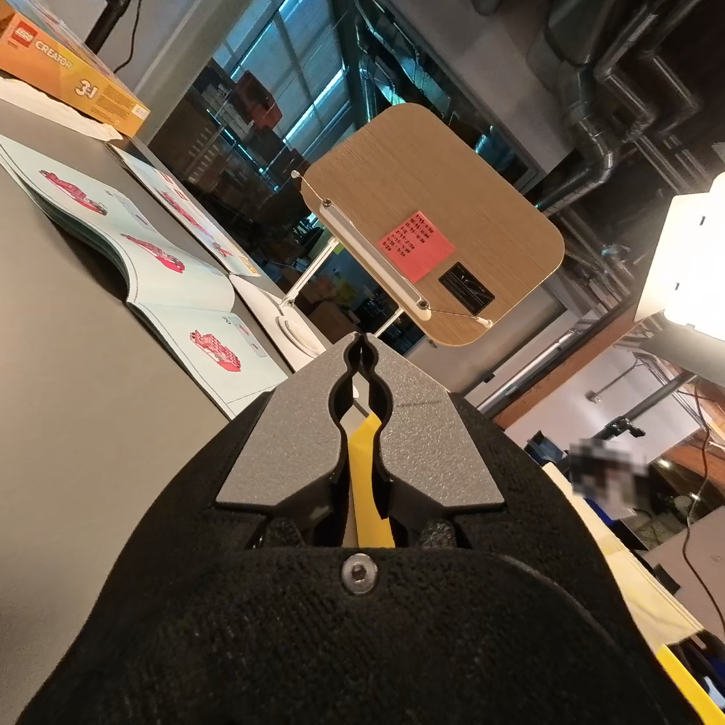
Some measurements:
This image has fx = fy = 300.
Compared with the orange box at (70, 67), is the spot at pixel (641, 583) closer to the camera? yes
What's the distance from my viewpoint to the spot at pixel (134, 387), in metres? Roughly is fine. 0.17 metres
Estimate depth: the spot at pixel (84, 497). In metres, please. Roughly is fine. 0.12 metres
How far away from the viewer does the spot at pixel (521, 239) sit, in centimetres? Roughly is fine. 42 centimetres
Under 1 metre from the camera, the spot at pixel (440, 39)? no
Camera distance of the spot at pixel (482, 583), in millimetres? 49 millimetres
